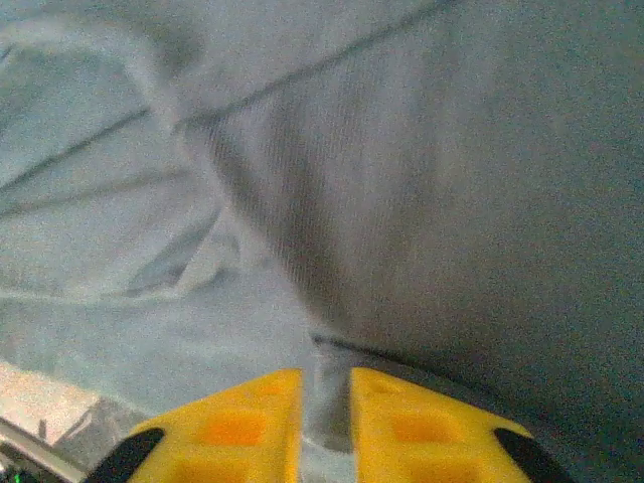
Looking down the gripper's axis, how far ahead of the tips is the t-shirt seen at (403, 181)? Tell me briefly.
It's 2.3 cm.
If I wanted my jaws lined up with the t-shirt seen at (403, 181), how far would I slide sideways? Tell me briefly.
It comes to 1.8 cm to the right.
What's the end-effector-frame vertical offset between the gripper's line and the t-shirt seen at (403, 181)? Tell me briefly.
Looks like 4.3 cm up.
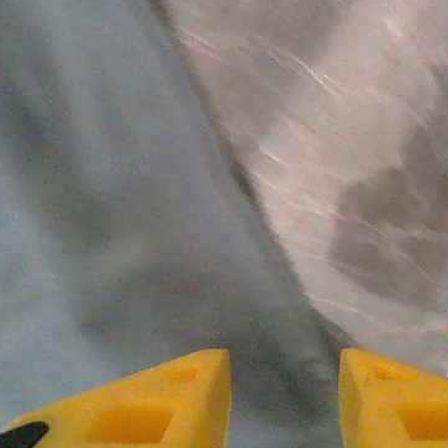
Looking down the gripper's axis, how far ahead of the tips is the shirt seen at (32, 145)? Tell me briefly.
It's 8.8 cm.
If I wanted my jaws lined up with the shirt seen at (32, 145), how far would I slide sideways? Tell me briefly.
It comes to 8.8 cm to the left.
What's the end-effector-frame vertical offset between the gripper's line and the shirt seen at (32, 145)? Tell me briefly.
Looks like 1.3 cm up.
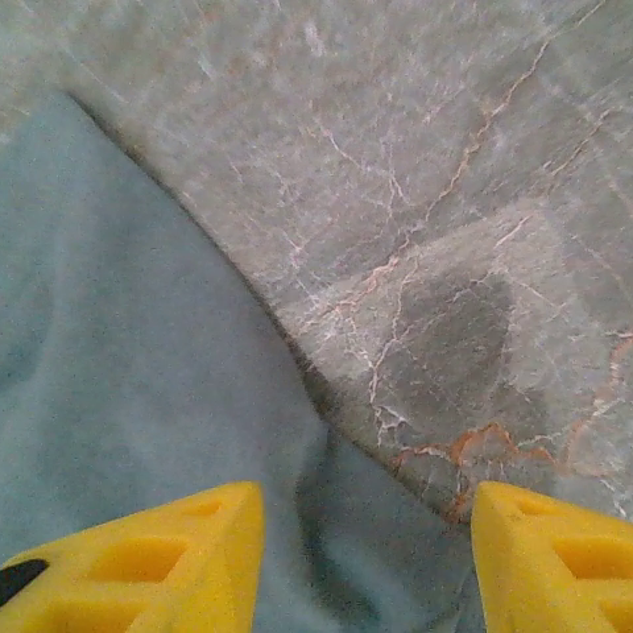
Looking down the gripper's axis, how far ahead of the tips is the inside-out t-shirt seen at (86, 383)? Tell me briefly.
It's 6.1 cm.
If I wanted my jaws lined up with the inside-out t-shirt seen at (86, 383), how far would I slide sideways? Tell me briefly.
It comes to 8.5 cm to the left.
